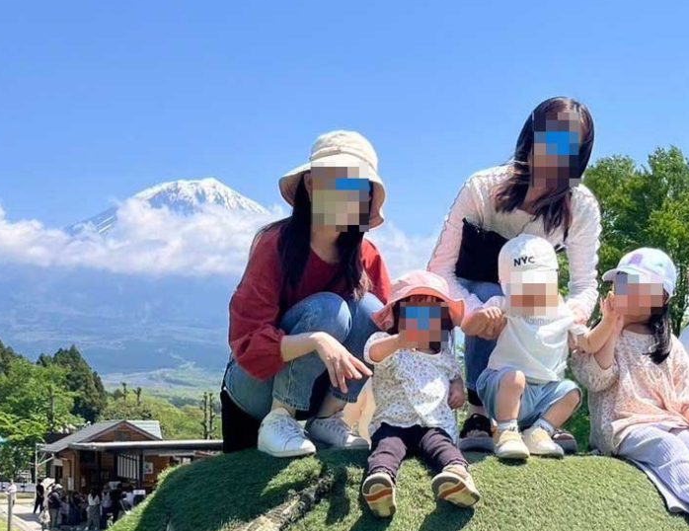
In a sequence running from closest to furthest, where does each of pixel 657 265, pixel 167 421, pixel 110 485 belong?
pixel 657 265 < pixel 110 485 < pixel 167 421

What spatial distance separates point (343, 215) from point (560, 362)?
137 centimetres

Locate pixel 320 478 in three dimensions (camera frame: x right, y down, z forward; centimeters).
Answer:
(-11, 99, 411)

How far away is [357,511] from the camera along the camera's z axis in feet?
12.8

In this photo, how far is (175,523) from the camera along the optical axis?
4355 mm

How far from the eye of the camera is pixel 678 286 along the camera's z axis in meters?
18.2

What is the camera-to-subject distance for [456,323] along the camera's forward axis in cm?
442

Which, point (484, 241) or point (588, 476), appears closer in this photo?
point (588, 476)

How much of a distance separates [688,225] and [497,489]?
17509 mm

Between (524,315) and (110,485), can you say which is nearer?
(524,315)

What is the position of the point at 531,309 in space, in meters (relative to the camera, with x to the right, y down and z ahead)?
(0.95, 0.22, 4.50)

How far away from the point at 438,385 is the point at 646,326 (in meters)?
1.35

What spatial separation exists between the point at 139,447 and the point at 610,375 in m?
19.8

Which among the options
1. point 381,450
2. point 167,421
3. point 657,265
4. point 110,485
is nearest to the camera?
point 381,450

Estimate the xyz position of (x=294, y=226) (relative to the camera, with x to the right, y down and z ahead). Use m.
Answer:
(-0.25, -0.20, 4.54)

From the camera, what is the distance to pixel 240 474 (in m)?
4.48

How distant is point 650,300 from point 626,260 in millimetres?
271

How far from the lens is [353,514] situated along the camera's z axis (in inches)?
153

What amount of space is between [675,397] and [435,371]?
4.60 ft

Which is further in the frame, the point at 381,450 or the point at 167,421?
the point at 167,421

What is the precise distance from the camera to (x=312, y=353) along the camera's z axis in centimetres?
432

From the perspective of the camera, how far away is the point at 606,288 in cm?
1766

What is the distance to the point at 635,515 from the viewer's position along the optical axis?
4048 millimetres
